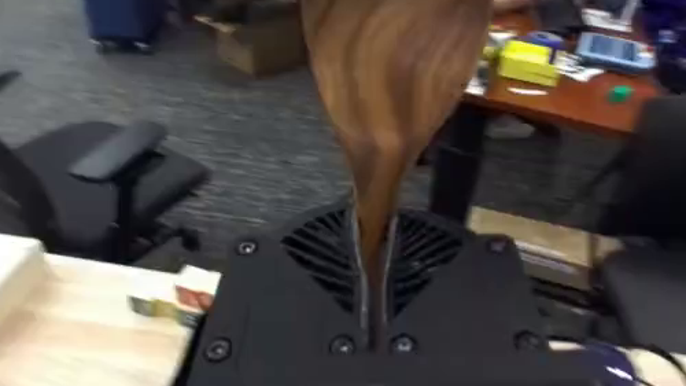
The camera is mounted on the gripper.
1. From where this photo was taken, how far away is the spot at (x=616, y=15), in m?
1.9 m
2. Camera-to-spot at (x=283, y=176) range, in m?
2.4 m
3. Is it the case that the spot at (x=10, y=63) lies farther from the camera than the spot at (x=592, y=98)? Return a boolean.
True
4. Find the depth of the spot at (x=227, y=66). (in m)
3.3 m
5. Range to the spot at (x=187, y=140), in m?
2.6 m
6. I'd like the distance from the camera to the spot at (x=61, y=355). (in m)
0.6 m
7. Distance from the spot at (x=616, y=15) to the spot at (x=283, y=176), in m?
1.6 m
